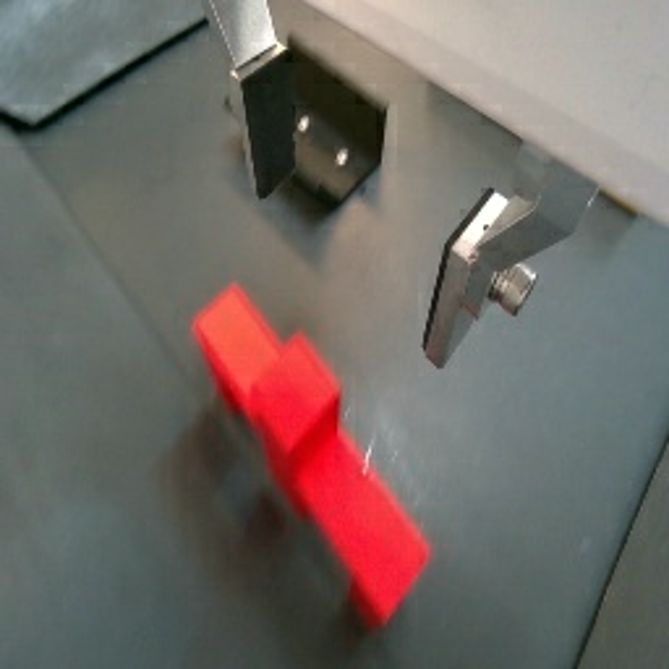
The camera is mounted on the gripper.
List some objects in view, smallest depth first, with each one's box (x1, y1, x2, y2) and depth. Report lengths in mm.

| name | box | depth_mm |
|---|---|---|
| red plastic block | [251, 334, 340, 483] | 183 |
| red plastic block | [293, 434, 431, 627] | 190 |
| red plastic block | [193, 285, 280, 418] | 234 |
| black metal bracket | [290, 39, 387, 204] | 394 |

